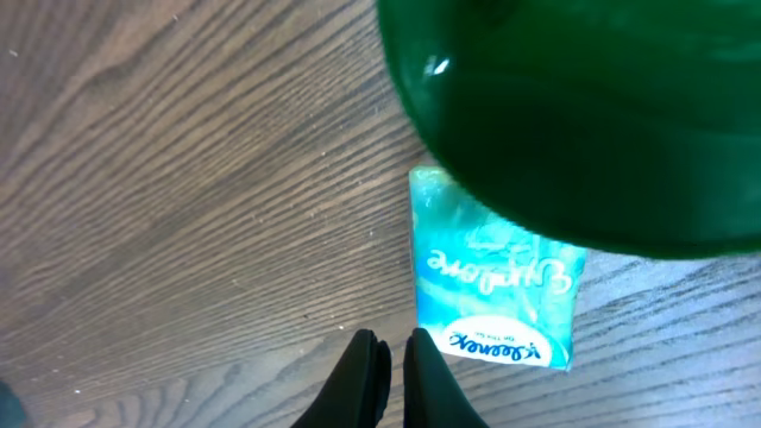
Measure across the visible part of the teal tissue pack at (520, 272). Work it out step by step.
True size ≈ 5.0 cm
Opposite edges: (414, 257), (578, 281)
Size in the image = √((578 - 414)² + (281 - 257)²) = 166 px
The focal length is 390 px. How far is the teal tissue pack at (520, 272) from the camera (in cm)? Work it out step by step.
Distance = focal length × true size / size in the image = 390 × 5.0 / 166 = 11.7 cm
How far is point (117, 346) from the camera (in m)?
0.259
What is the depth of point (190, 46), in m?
0.149
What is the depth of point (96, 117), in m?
0.179
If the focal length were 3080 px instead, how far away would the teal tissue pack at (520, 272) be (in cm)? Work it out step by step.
Distance = focal length × true size / size in the image = 3080 × 5.0 / 166 = 92.8 cm
